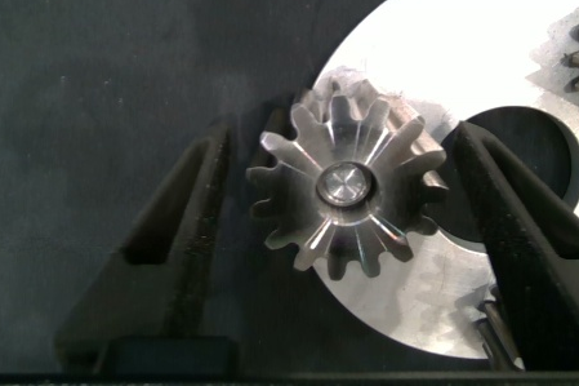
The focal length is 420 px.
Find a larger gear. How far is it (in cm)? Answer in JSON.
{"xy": [351, 181], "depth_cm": 10.7}
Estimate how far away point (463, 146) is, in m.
0.121
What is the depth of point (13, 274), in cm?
16.3
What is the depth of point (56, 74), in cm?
13.9
